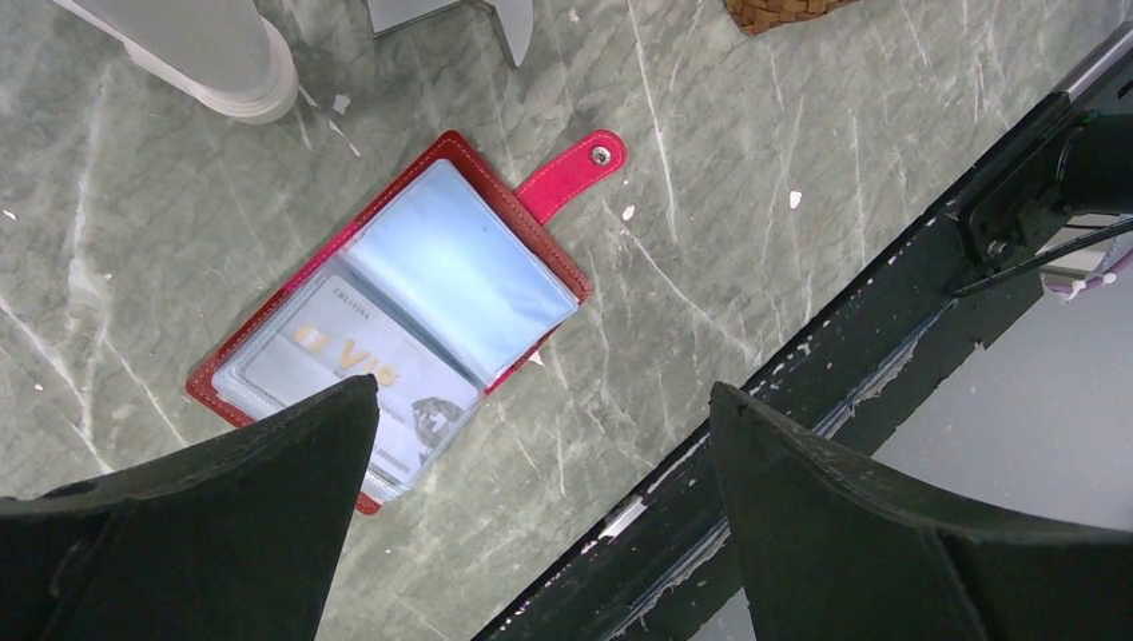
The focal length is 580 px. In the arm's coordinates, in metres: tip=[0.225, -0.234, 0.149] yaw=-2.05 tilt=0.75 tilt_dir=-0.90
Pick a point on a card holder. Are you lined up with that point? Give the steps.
Card holder: at (422, 303)
Going straight down, the gripper lands at: (454, 307)
Error right in the image ≈ -0.013 m
Error up in the image ≈ 0.002 m
Image right, in the arm's axes = (cos(yaw), sin(yaw)) = (cos(-2.05), sin(-2.05)) = (-0.461, -0.887)
Image up, in the arm's axes = (-sin(yaw), cos(yaw)) = (0.887, -0.461)
Move = error right × image right + error up × image up = -0.013 × (-0.461, -0.887) + 0.002 × (0.887, -0.461) = (0.008, 0.011) m
New position = tip + move = (0.225, -0.234) + (0.008, 0.011) = (0.233, -0.223) m
Length of the move = √(0.008² + 0.011²) = 0.014 m
Lined up (within 0.02 m)? 0.014 < 0.02, so yes
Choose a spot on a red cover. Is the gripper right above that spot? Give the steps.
Red cover: at (592, 159)
Going straight down, the gripper lands at: (454, 307)
Error right in the image ≈ 0.064 m
Error up in the image ≈ 0.067 m
Image right, in the arm's axes = (cos(yaw), sin(yaw)) = (cos(-2.05), sin(-2.05)) = (-0.461, -0.887)
Image up, in the arm's axes = (-sin(yaw), cos(yaw)) = (0.887, -0.461)
Move = error right × image right + error up × image up = 0.064 × (-0.461, -0.887) + 0.067 × (0.887, -0.461) = (0.030, -0.088) m
New position = tip + move = (0.225, -0.234) + (0.030, -0.088) = (0.255, -0.322) m
Length of the move = √(0.030² + (-0.088)²) = 0.093 m
Lined up (within 0.02 m)? 0.093 ≥ 0.02, so no
